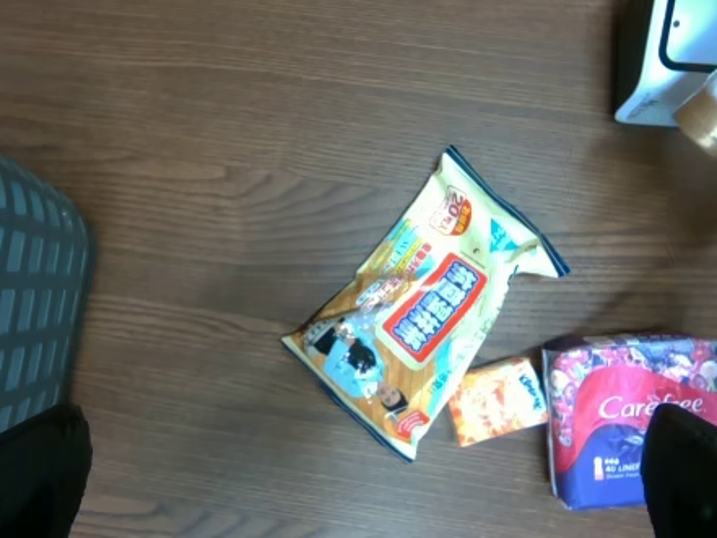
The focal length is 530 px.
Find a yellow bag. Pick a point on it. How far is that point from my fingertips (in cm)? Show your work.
Where the fingertips would meet: pixel (351, 433), depth ≈ 9.5 cm
Yellow bag: pixel (389, 343), depth ≈ 40.8 cm
Forward = object depth - fingertip depth = 40.8 - 9.5 = 31.3 cm
Right of the fingertips ≈ 2.6 cm
Down from the fingertips ≈ 4.1 cm
Distance = √(forward² + right² + down²) = √(31.3² + 2.6² + 4.1²) = 31.7 cm
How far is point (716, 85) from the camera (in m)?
0.334
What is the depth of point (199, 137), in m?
0.460
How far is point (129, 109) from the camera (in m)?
0.461
